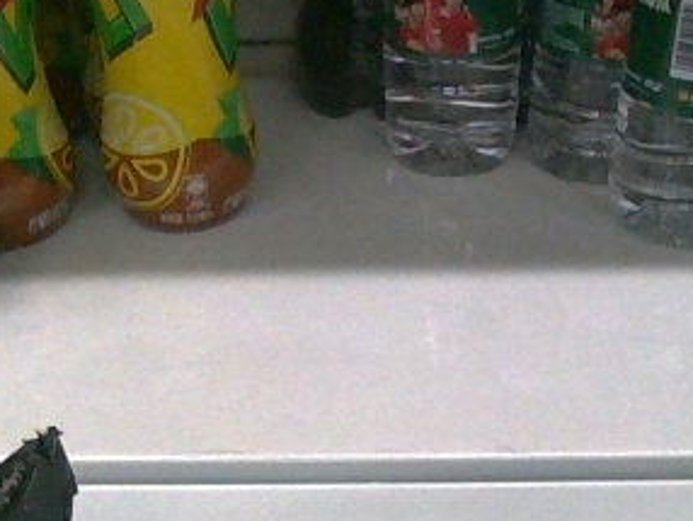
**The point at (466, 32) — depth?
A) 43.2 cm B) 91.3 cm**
A

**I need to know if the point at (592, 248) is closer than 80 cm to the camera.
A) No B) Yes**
B

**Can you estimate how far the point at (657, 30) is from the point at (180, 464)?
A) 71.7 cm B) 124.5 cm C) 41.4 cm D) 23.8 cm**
D

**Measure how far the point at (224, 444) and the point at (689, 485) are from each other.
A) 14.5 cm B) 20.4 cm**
A

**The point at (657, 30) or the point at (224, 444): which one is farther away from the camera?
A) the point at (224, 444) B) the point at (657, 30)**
B

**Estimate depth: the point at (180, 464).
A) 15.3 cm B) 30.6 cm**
B

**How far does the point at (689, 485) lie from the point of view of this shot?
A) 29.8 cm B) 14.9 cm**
A

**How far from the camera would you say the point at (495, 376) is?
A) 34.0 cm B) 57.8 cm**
A

